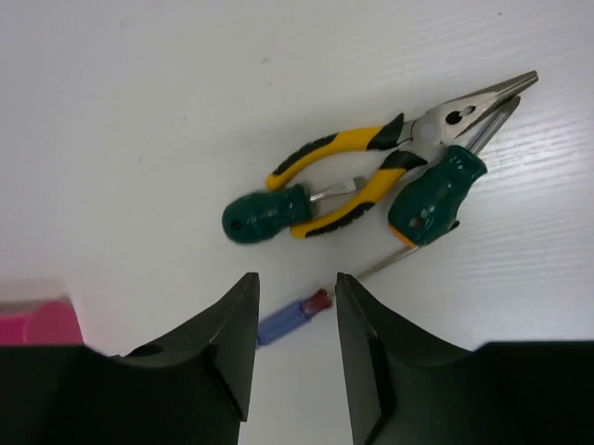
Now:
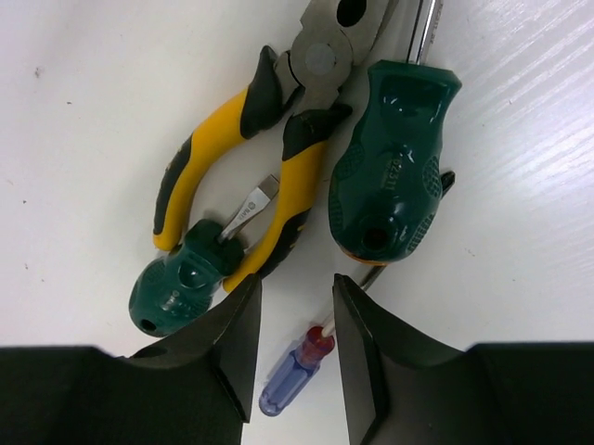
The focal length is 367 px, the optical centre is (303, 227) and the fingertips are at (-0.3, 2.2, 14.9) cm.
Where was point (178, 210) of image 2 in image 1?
[298, 167]
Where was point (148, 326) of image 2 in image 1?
[234, 226]
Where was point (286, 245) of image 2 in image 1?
[350, 218]
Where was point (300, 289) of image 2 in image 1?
[339, 251]
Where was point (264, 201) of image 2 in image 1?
[352, 188]
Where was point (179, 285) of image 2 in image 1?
[275, 210]
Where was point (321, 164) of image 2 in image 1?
[398, 181]
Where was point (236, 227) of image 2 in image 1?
[326, 195]
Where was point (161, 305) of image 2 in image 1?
[253, 216]
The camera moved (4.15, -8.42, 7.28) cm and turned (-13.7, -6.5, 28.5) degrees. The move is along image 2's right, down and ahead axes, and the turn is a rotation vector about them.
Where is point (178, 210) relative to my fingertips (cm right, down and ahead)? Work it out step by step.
Match in image 1: (298, 167)
Lens distortion: small
With the camera's turn undone = (298, 167) rotated by (13.7, 6.5, -28.5) degrees = (287, 75)
Shift in y = 75 - 210 = -135 px
Pixels from centre = 75 - 227 = -152 px
Depth = (focal length * move down - pixels from centre * move ahead) / shift = (367 * (-8.42) - (-152) * 7.28) / (-135) = (-3090.14 - (-1106.56)) / (-135) = -1983.58 / (-135) = 14.7 cm
Right of the camera = (x - centre x) * depth / focal length = (178 - 303) * 14.7 / 367 = -5.0 cm
Down from the camera = (y - centre y) * depth / focal length = (210 - 227) * 14.7 / 367 = -0.7 cm
From the fingertips = (right, down, depth) - fingertips = (-5.0, -0.7, 14.7) - (-0.3, 2.2, 14.9) = (-4.7, -2.9, -0.2) cm
Would closing now pinch that exact spot? no
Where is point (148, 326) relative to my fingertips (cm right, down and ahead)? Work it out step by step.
Match in image 1: (234, 226)
Lens distortion: small
With the camera's turn undone = (234, 226) rotated by (13.7, 6.5, -28.5) degrees = (260, 164)
Shift in y = 164 - 326 = -162 px
Pixels from centre = 164 - 227 = -63 px
Depth = (focal length * move down - pixels from centre * move ahead) / shift = (367 * (-8.42) - (-63) * 7.28) / (-162) = (-3090.14 - (-458.64)) / (-162) = -2631.5 / (-162) = 16.2 cm
Right of the camera = (x - centre x) * depth / focal length = (148 - 303) * 16.2 / 367 = -6.8 cm
Down from the camera = (y - centre y) * depth / focal length = (326 - 227) * 16.2 / 367 = 4.4 cm
From the fingertips = (right, down, depth) - fingertips = (-6.8, 4.4, 16.2) - (-0.3, 2.2, 14.9) = (-6.5, 2.2, 1.3) cm
Would closing now pinch that exact spot? no
